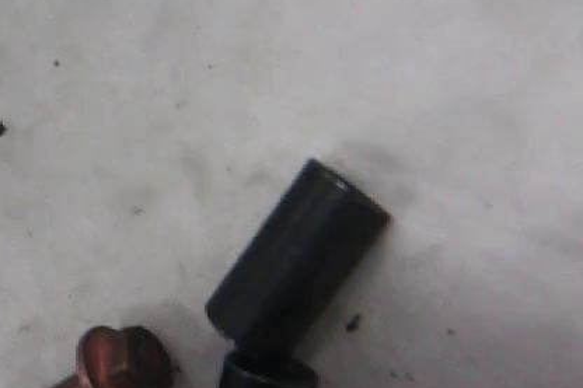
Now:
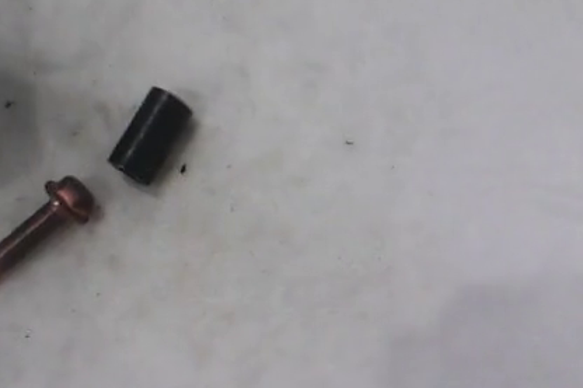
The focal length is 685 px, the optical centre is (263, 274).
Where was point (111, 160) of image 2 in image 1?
[212, 315]
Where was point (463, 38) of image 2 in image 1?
out of view
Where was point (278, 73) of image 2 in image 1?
out of view
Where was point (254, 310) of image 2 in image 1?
out of view
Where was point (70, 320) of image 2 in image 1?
out of view
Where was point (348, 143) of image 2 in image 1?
out of view
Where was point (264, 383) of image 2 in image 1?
out of view
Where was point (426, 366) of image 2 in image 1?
out of view
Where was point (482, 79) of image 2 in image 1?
out of view
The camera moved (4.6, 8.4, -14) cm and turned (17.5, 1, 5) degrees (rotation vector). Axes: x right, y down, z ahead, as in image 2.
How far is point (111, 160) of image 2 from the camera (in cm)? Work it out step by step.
In image 1: (212, 315)
Lens distortion: small
Corrected for the turn = (212, 315) rotated by (-17.5, -1, -5) degrees = (210, 541)
Disparity in y = 541 - 160 = 381 px
Pixels from centre = 541 - 274 = 267 px
Depth = (focal length × move down - pixels from centre × move ahead) / disparity = (685 × 8.4 - 267 × (-14)) / 381 = (5754 - (-3738)) / 381 = 9492 / 381 = 24.9 cm
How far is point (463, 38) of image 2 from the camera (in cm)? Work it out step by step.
In image 1: out of view, so can't triangulate
Depth ≈ 24.3 cm
